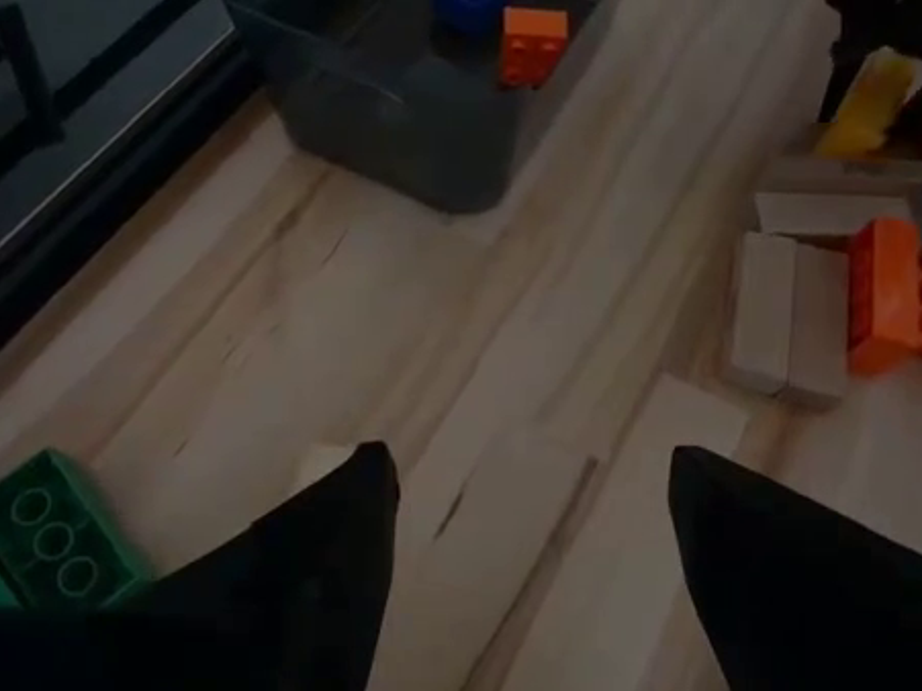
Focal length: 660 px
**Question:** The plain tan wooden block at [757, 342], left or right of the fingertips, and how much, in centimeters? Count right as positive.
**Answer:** 10.8

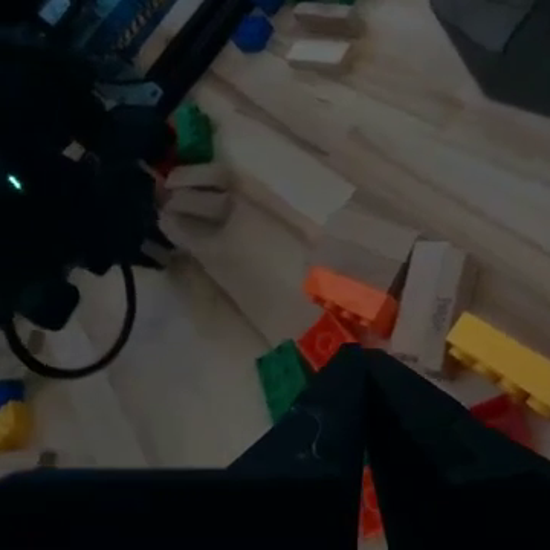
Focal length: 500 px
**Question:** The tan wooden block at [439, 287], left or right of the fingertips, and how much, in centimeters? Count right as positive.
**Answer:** 6.1

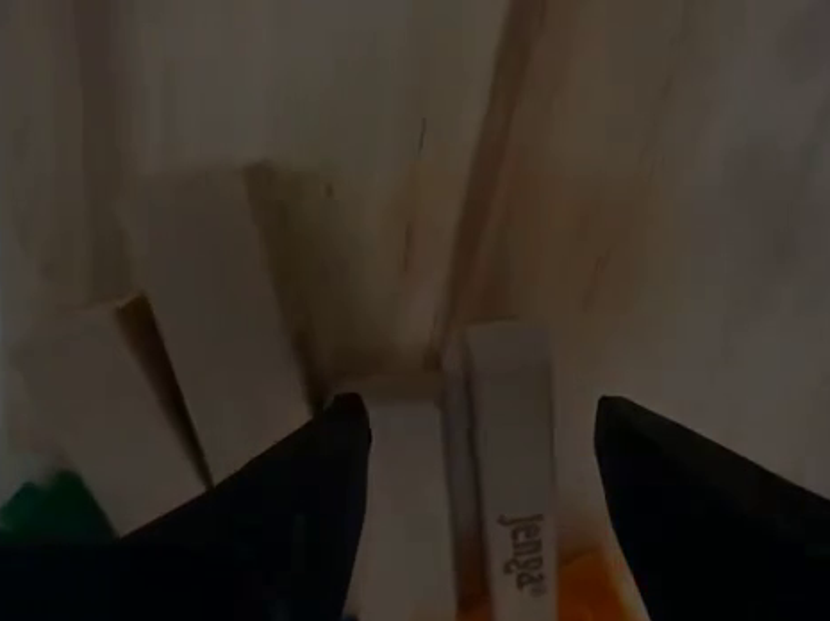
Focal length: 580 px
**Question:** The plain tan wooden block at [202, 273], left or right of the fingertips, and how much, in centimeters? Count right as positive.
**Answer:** -5.6

